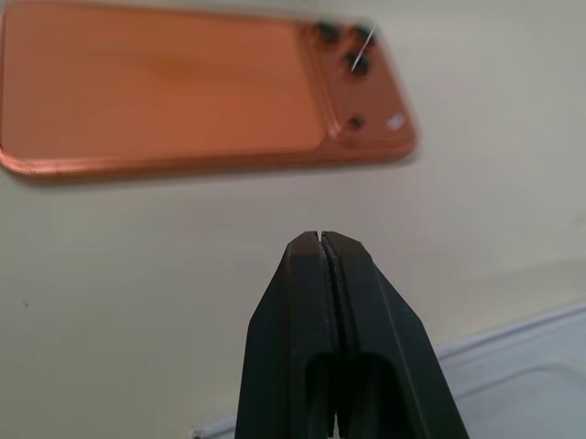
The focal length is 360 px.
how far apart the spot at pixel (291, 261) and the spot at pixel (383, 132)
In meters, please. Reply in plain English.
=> The distance separating the spot at pixel (291, 261) and the spot at pixel (383, 132) is roughly 0.112 meters.
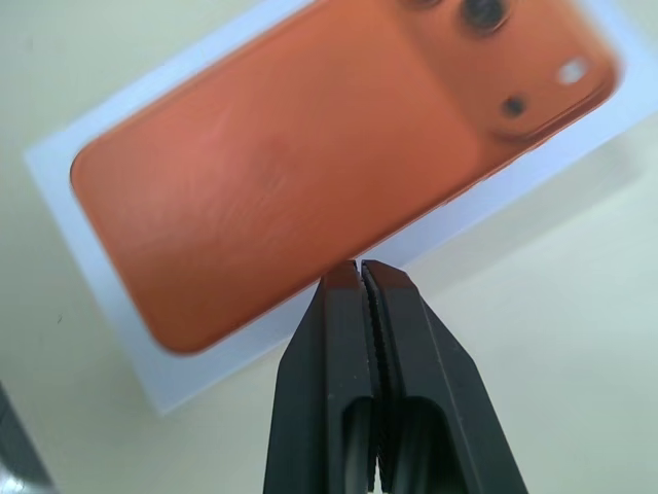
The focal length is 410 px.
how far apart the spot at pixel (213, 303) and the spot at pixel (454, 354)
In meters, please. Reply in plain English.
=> The distance separating the spot at pixel (213, 303) and the spot at pixel (454, 354) is roughly 0.065 meters.
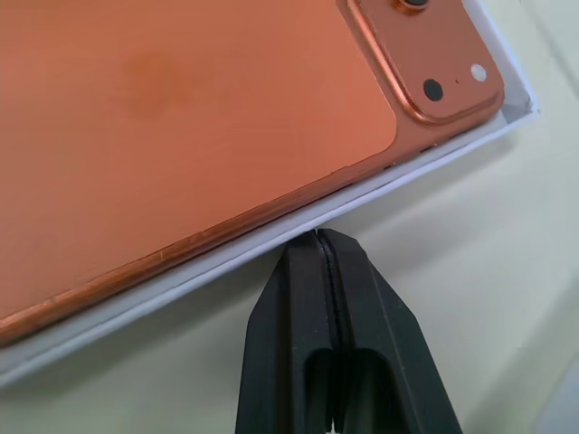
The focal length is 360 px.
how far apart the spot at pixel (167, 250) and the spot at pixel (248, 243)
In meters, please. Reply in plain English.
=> The distance separating the spot at pixel (167, 250) and the spot at pixel (248, 243) is roughly 0.018 meters.
